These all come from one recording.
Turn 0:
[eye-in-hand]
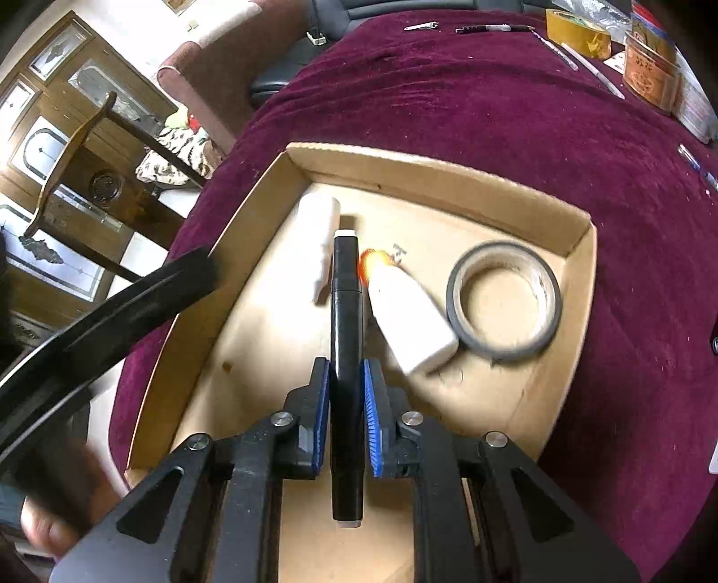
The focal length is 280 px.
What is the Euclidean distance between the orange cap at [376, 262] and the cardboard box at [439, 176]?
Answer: 5.5 cm
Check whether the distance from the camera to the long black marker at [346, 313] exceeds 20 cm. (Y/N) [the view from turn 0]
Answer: N
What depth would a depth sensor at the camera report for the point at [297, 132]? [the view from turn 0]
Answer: 23.3 cm
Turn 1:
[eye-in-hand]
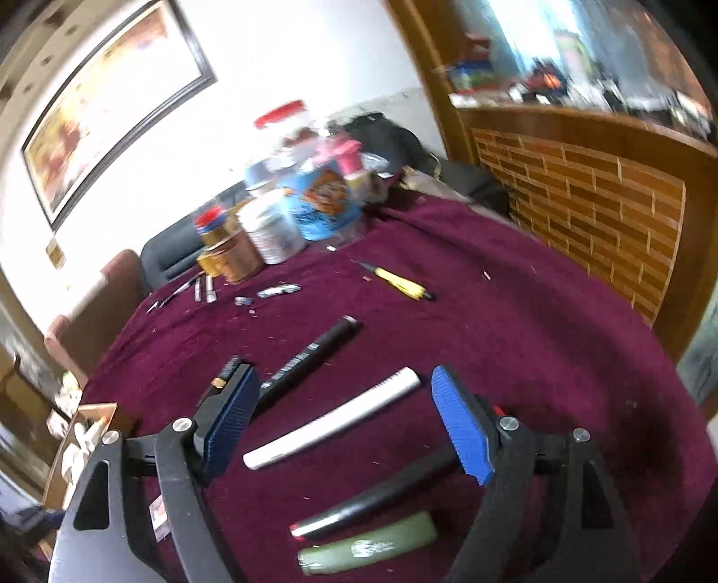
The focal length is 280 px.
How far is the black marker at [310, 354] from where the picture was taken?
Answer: 23.9 cm
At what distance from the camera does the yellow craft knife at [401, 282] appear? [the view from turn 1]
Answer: 27.7 cm
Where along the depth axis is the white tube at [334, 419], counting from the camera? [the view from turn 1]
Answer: 18.0 cm
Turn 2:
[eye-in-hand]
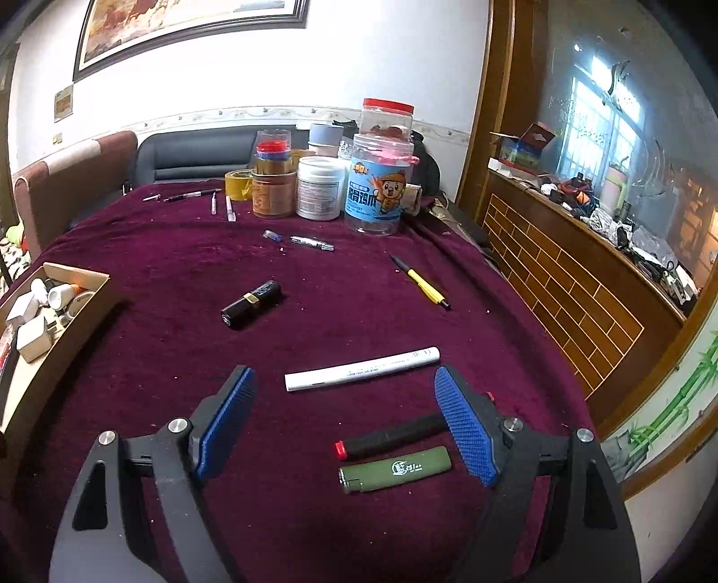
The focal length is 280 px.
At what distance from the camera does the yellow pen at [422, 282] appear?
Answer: 34.9 cm
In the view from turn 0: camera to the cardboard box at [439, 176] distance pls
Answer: 12.4 cm
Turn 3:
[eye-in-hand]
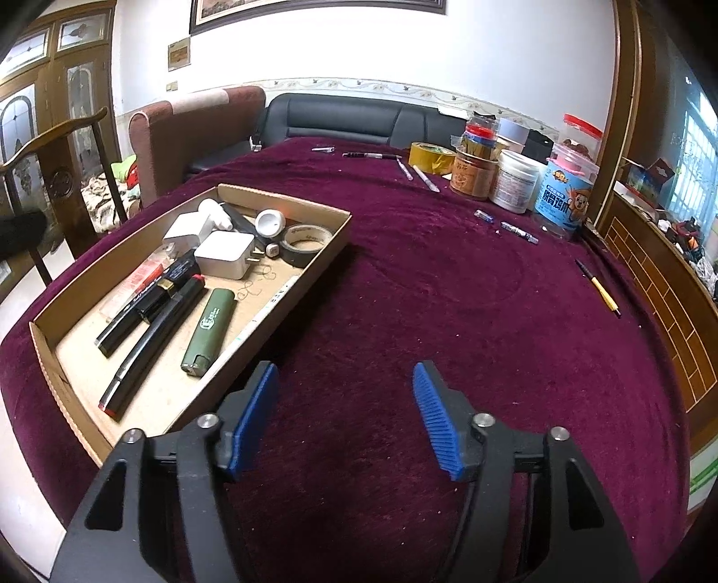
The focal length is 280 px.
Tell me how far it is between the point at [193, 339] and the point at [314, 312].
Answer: 9.9 cm
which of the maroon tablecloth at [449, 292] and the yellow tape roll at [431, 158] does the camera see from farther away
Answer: the yellow tape roll
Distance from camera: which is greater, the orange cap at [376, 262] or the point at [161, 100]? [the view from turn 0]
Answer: the point at [161, 100]
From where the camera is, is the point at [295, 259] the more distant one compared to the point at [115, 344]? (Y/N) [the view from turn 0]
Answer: Y
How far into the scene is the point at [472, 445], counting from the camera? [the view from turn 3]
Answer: 6.5 cm
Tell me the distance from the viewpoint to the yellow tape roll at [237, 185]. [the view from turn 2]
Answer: 52.3 cm
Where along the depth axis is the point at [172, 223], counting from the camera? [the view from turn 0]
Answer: 68.0 cm
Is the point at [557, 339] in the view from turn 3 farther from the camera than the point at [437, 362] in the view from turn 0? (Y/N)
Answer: Y
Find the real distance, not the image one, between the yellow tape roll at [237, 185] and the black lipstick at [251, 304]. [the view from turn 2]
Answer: 37.5 cm
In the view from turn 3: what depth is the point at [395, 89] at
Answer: 130.1 cm
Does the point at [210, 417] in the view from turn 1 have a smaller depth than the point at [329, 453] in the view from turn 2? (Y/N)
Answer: Y
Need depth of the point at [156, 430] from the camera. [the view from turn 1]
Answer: 24.5 cm
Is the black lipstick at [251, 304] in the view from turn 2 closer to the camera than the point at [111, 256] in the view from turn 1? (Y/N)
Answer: Y
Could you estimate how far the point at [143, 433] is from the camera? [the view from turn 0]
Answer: 15.2 cm
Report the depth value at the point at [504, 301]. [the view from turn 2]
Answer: 30.9 cm
